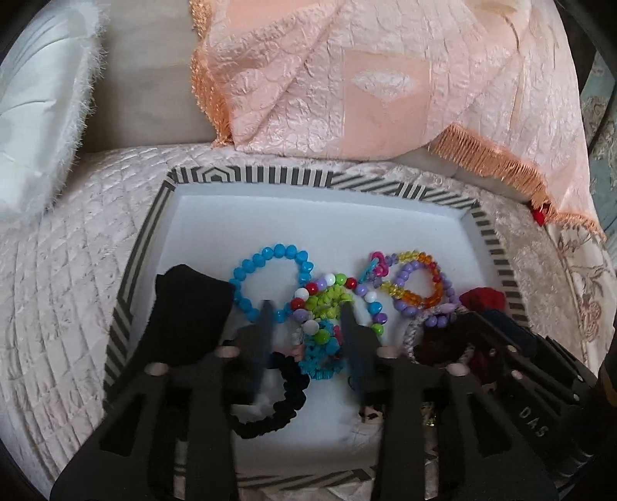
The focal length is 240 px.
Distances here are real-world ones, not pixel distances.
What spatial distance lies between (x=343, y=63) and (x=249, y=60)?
0.101m

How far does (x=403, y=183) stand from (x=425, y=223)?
0.054 meters

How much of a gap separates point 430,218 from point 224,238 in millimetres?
210

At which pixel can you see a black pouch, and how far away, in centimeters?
[185,308], 11.9 centimeters

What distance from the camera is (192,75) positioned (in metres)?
0.179

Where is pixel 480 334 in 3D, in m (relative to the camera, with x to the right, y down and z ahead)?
(0.118, 0.055, 0.122)

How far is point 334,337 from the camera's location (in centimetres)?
14.2

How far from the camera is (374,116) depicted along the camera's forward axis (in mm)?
231

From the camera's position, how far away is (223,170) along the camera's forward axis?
188 mm

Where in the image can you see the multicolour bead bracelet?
(347, 283)

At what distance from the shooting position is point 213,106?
9.01 inches

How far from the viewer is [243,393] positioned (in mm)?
64

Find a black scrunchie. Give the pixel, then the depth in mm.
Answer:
(278,404), 120 mm

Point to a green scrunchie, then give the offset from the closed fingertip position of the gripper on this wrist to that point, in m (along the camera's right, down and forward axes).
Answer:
[331,298], offset (0.018, -0.003, 0.031)

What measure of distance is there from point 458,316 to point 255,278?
0.509 ft

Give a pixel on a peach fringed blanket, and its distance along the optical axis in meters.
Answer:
(366, 77), 0.202 meters

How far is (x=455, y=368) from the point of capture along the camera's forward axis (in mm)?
62

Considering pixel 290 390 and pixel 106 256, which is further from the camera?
pixel 106 256

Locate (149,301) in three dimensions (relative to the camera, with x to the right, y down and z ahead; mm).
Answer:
(-118, 37, 149)

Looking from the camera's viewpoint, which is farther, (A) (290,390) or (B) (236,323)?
(B) (236,323)

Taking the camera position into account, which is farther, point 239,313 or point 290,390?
point 239,313

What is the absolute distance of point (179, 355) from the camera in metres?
0.107

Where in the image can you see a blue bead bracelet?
(269, 256)
